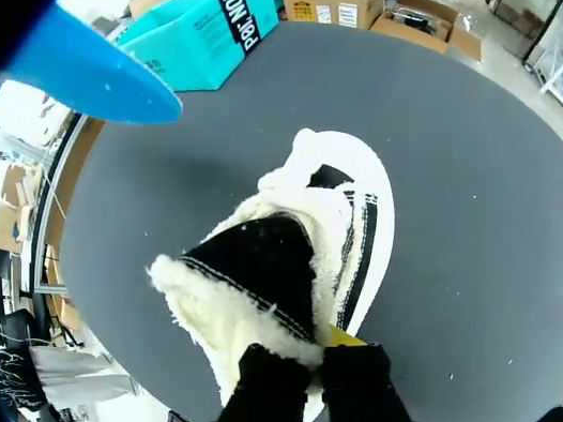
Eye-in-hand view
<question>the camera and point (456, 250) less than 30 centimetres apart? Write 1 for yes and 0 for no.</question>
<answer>1</answer>
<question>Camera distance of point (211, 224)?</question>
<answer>About 24.4 centimetres.</answer>
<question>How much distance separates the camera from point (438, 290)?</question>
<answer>It's roughly 17.0 centimetres from the lens.</answer>
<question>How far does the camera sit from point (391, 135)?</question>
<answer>22.6 centimetres, roughly.</answer>
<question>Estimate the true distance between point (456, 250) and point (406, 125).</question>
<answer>Roughly 15.4 centimetres in a straight line.</answer>
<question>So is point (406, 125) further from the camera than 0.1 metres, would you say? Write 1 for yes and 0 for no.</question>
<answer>1</answer>
